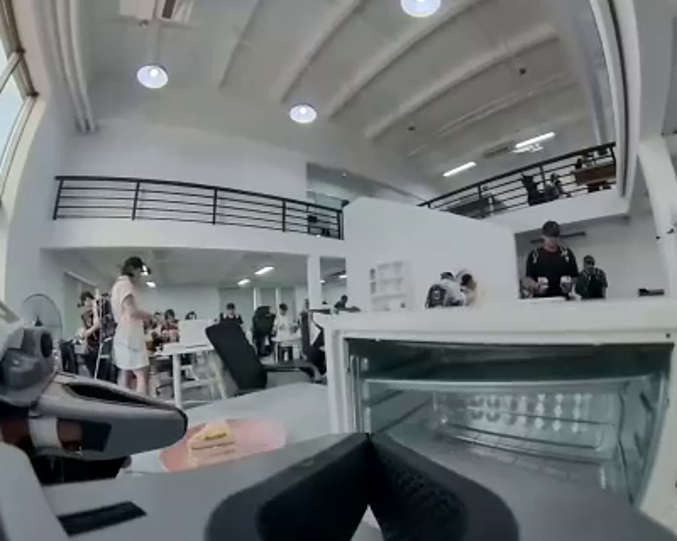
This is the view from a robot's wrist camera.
[request] Which object lies further away from the lens, the point at x=310, y=506 or the toaster oven seen at x=545, y=404?
[reply] toaster oven seen at x=545, y=404
[request] Depth of the point at x=241, y=156 from the viewer? (in centimeters) Roughly is fine.
[reply] 541
[request] Is the point at x=269, y=181 more in the foreground than the point at x=440, y=327? Return a boolean.
[reply] False
[request] Range to the point at x=400, y=514? (in centimeters) Roughly is fine.
[reply] 7
